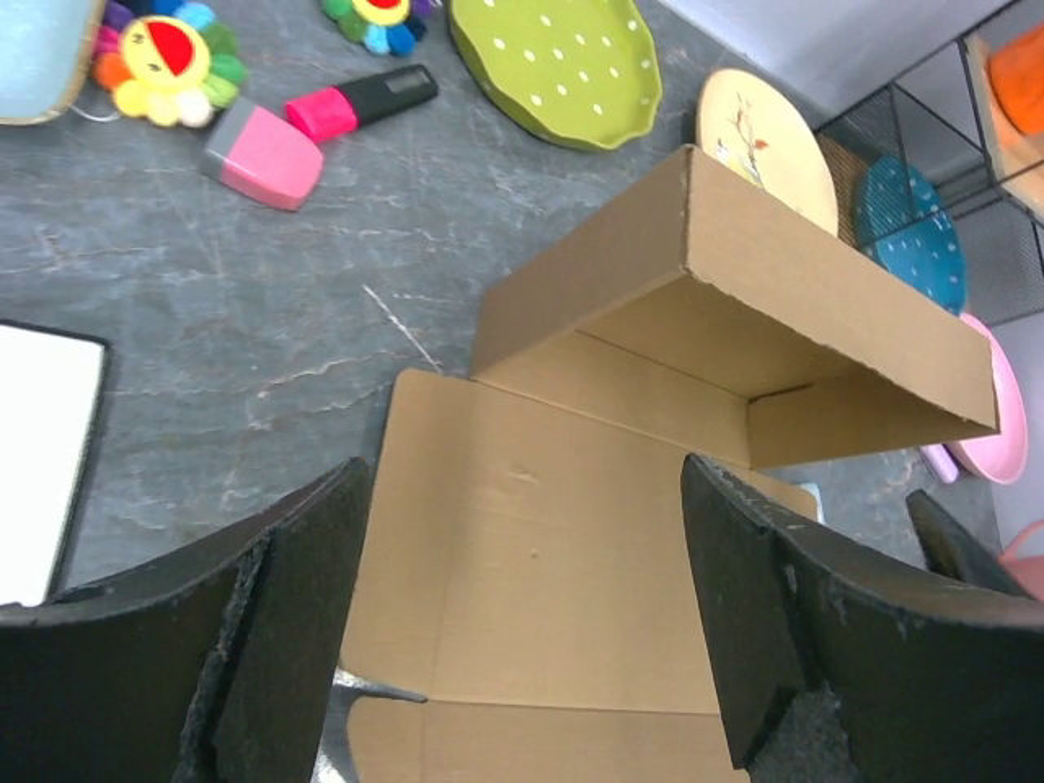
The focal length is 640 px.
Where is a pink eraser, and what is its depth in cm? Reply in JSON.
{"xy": [258, 155], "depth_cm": 32.9}
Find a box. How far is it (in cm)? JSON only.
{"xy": [697, 318], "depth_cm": 39.5}
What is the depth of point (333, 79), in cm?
38.8
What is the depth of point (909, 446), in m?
0.409
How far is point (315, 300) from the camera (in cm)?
35.0
